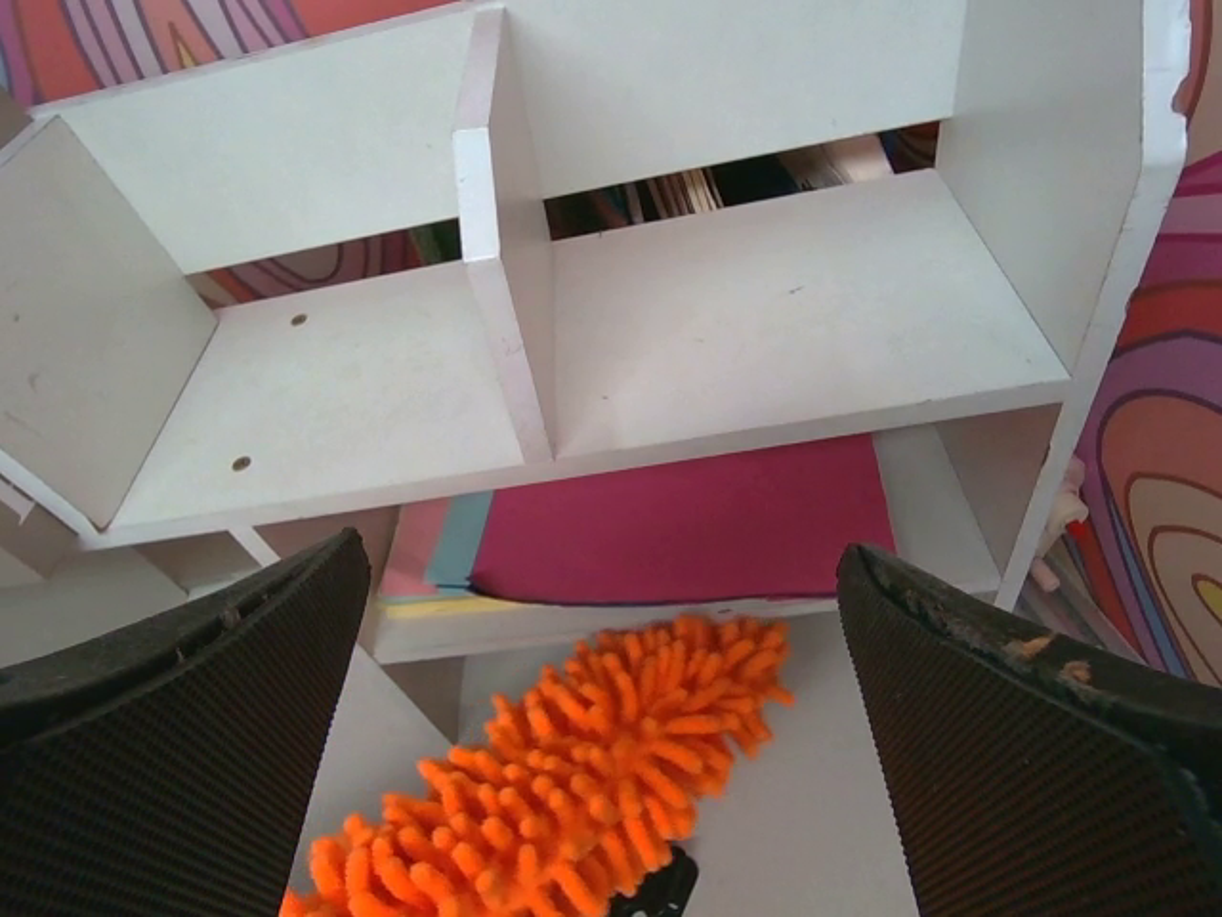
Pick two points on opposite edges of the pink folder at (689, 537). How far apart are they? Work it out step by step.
True size ~ 21.0 cm
Edge pixels: (474, 569), (884, 509)
Size in the image = sqrt((884 - 474)**2 + (569 - 509)**2) = 414 px
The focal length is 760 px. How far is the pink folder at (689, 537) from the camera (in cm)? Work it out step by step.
Distance = focal length * true size / size in the image = 760 * 21.0 / 414 = 38.6 cm
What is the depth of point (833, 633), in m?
0.48
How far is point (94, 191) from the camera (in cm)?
32.1
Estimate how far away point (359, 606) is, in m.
0.15
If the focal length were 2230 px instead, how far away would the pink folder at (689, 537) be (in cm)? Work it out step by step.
Distance = focal length * true size / size in the image = 2230 * 21.0 / 414 = 113.1 cm
